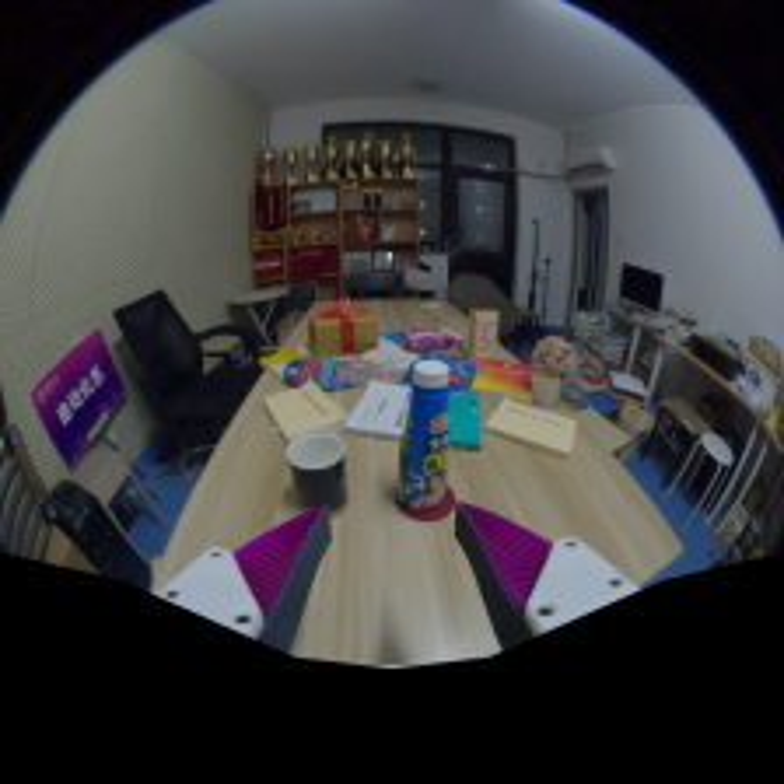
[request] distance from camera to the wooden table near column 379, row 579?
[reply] Around 32.1 cm.
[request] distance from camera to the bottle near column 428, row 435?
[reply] Around 36.5 cm.
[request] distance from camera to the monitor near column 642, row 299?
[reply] Around 194.5 cm.
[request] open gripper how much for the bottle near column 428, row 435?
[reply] Close to 4.7 cm.
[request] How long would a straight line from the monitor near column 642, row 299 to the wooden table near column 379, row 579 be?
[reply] Around 296.6 cm, point to point.
